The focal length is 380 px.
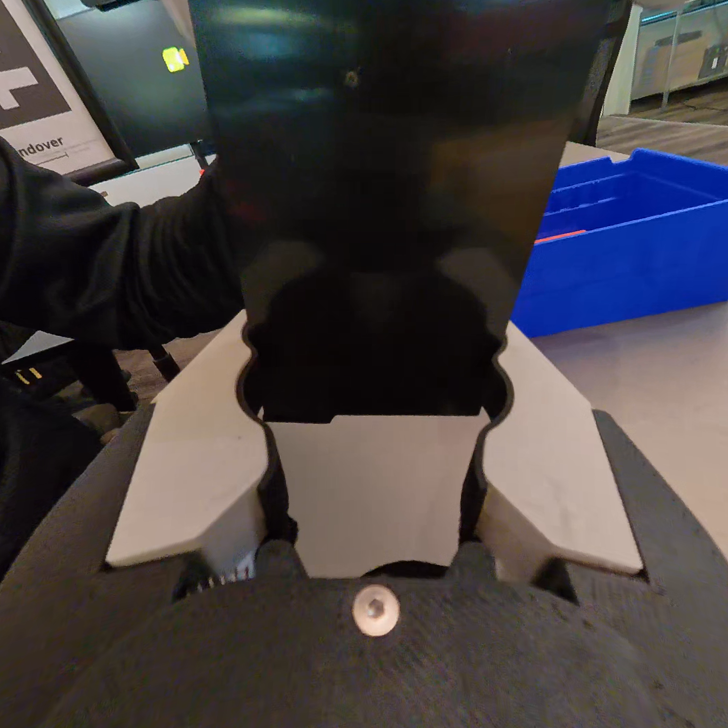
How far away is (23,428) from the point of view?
28.4cm

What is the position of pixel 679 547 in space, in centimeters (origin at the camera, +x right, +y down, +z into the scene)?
(5.1, 2.9, 6.1)

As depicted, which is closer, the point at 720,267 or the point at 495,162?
the point at 495,162

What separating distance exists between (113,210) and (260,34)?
352mm

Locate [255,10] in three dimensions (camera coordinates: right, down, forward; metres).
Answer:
(-0.018, -0.059, 0.062)

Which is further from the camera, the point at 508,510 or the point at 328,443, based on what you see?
the point at 328,443

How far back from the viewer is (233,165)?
7.8cm

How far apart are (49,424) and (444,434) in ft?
1.03

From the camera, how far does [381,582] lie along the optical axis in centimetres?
5.4

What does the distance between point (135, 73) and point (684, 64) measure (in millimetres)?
5168

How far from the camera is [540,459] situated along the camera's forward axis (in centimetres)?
7.5

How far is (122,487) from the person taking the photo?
0.07 meters

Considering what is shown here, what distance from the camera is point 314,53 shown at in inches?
2.57

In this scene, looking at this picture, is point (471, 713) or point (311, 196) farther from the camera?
point (311, 196)

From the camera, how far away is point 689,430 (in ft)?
0.82

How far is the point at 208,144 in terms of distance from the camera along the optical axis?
3309 mm

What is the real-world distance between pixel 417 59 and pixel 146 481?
0.299 feet

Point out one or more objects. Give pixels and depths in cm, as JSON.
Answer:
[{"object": "table", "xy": [657, 411], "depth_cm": 26.7}, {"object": "glossy black flat panel", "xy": [378, 93], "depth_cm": 6.9}, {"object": "blue bin", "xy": [648, 269], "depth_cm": 31.3}, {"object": "black sleeve", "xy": [45, 249], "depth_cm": 30.7}]
